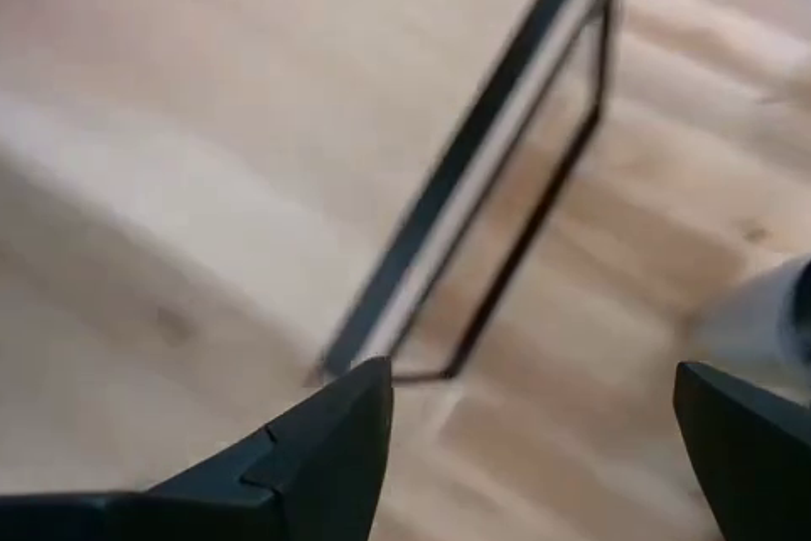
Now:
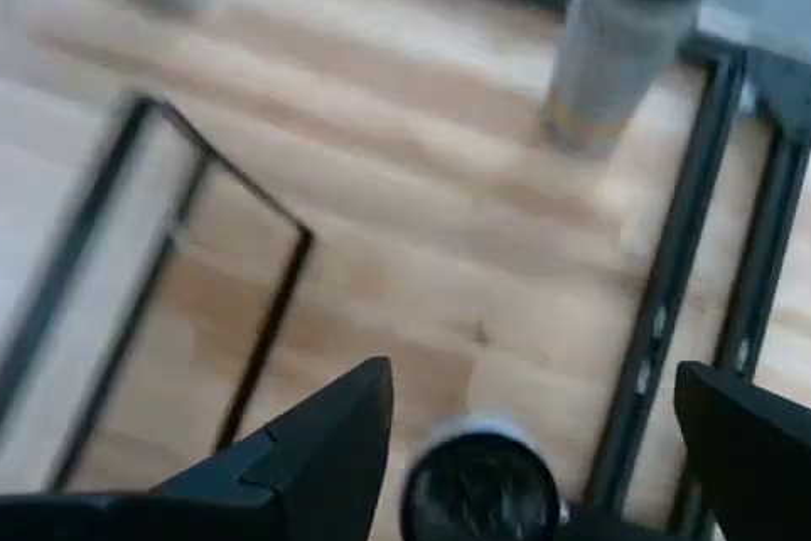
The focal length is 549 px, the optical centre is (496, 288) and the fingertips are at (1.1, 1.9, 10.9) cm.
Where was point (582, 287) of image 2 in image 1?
out of view
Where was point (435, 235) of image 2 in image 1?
[723, 130]
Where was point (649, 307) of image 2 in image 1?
out of view
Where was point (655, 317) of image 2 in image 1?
out of view
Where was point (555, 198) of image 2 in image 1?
out of view
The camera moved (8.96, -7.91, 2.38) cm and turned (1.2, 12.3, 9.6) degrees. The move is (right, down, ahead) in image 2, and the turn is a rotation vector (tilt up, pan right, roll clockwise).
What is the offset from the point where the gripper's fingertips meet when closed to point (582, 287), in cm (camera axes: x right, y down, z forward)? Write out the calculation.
Same point in image 1: out of view, so can't triangulate
Depth by eye ≈ 35.7 cm
Right of the camera = (x - centre x) × depth / focal length = (582 - 496) × 35.7 / 549 = 5.6 cm
Down from the camera = (y - centre y) × depth / focal length = (287 - 288) × 35.7 / 549 = -0.1 cm
Offset = (right, down, depth) - fingertips = (5.6, -0.1, 35.7) - (1.1, 1.9, 10.9) = (4.5, -2.0, 24.8) cm
Would closing now pinch that exact spot? no
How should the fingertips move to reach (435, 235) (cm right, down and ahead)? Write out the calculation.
Same point in image 1: (723, 130)
Lens distortion: small
Without the rotation = (723, 130) rotated by (-1.2, -12.3, -9.6) degrees = (568, 127)
Parallax in x = 568 - 435 = 133 px
Pixels from centre = 568 - 496 = 72 px
Depth = (focal length × move right - pixels from centre × move ahead) / parallax = (549 × 8.96 - 72 × 2.38) / 133 = (4919.04 - 171.36) / 133 = 4747.68 / 133 = 35.7 cm
Right of the camera = (x - centre x) × depth / focal length = (435 - 496) × 35.7 / 549 = -4.0 cm
Down from the camera = (y - centre y) × depth / focal length = (235 - 288) × 35.7 / 549 = -3.4 cm
Offset = (right, down, depth) - fingertips = (-4.0, -3.4, 35.7) - (1.1, 1.9, 10.9) = (-5.1, -5.3, 24.8) cm
Would closing now pinch that exact spot? no
